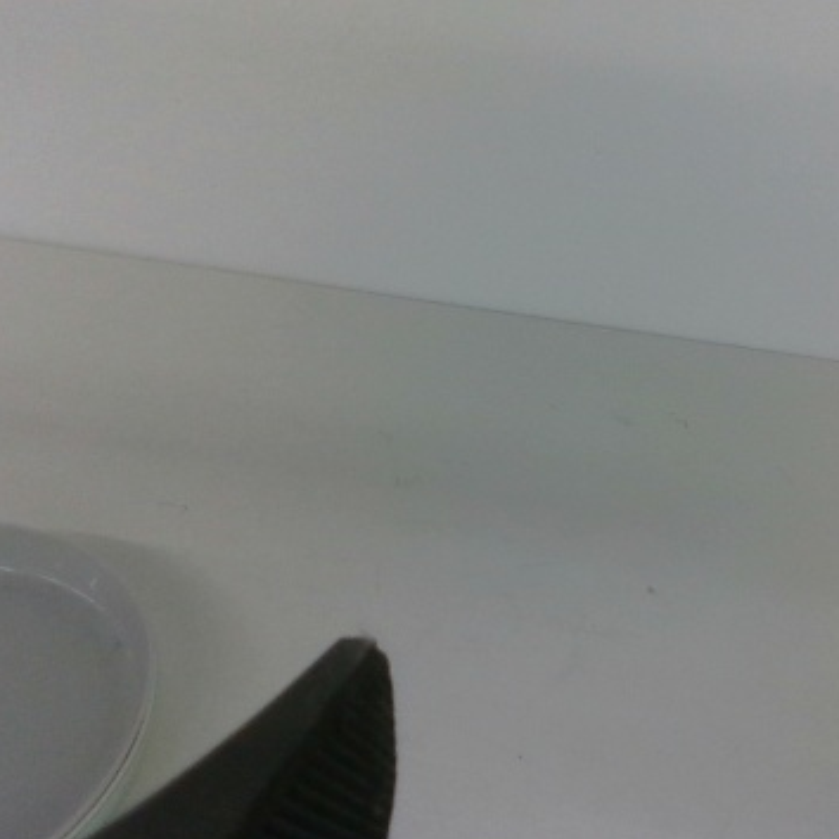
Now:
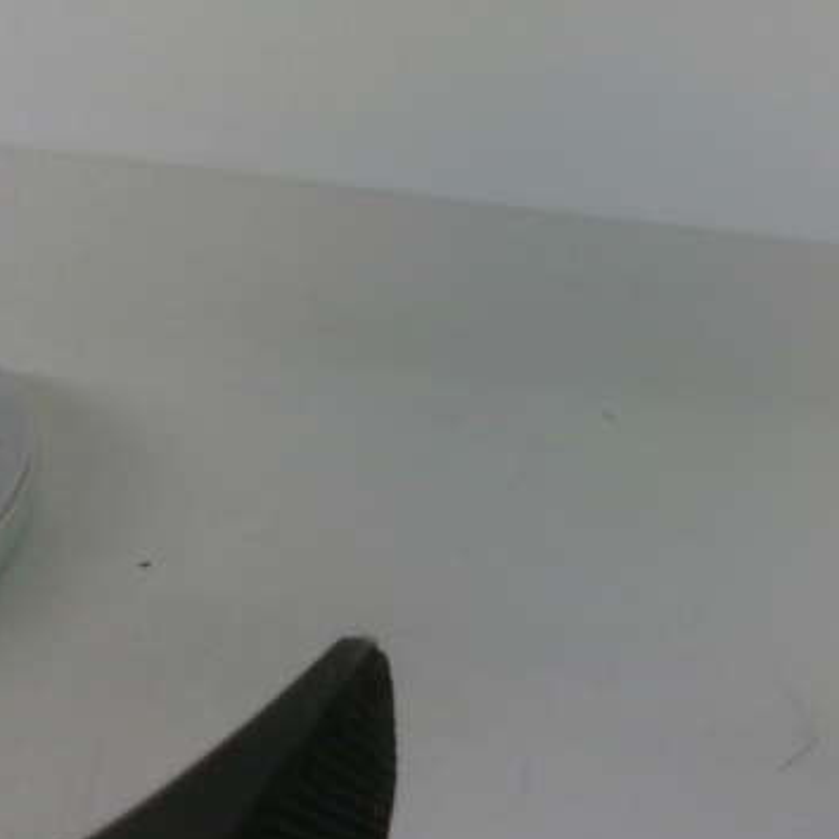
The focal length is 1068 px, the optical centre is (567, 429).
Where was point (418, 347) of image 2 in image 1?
[480, 516]
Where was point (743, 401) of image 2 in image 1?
[773, 582]
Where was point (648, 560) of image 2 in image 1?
[679, 777]
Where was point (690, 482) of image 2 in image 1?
[721, 683]
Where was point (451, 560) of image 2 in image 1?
[508, 774]
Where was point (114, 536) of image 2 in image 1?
hidden
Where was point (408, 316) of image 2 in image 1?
[472, 475]
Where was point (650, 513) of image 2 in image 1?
[684, 721]
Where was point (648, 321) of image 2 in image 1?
[691, 480]
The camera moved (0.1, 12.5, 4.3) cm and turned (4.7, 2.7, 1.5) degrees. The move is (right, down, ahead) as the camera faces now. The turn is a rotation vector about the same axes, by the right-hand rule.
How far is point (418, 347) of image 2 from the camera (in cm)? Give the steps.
Match in image 1: (480, 516)
Lens distortion: small
Corrected for the turn = (480, 516) rotated by (-4.7, -2.7, -1.5) degrees = (431, 609)
Parallax in y = 609 − 347 = 262 px
Pixels from centre = 609 − 429 = 180 px
Depth = (focal length × move down − pixels from centre × move ahead) ÷ parallax = (1068 × 12.5 − 180 × 4.3) ÷ 262 = (13350 − 774) ÷ 262 = 12576 ÷ 262 = 48.0 cm
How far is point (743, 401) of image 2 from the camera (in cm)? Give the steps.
Match in image 1: (773, 582)
Lens distortion: small
Corrected for the turn = (773, 582) rotated by (-4.7, -2.7, -1.5) degrees = (729, 666)
Parallax in y = 666 − 401 = 265 px
Pixels from centre = 666 − 429 = 237 px
Depth = (focal length × move down − pixels from centre × move ahead) ÷ parallax = (1068 × 12.5 − 237 × 4.3) ÷ 265 = (13350 − 1019.1) ÷ 265 = 12330.9 ÷ 265 = 46.5 cm
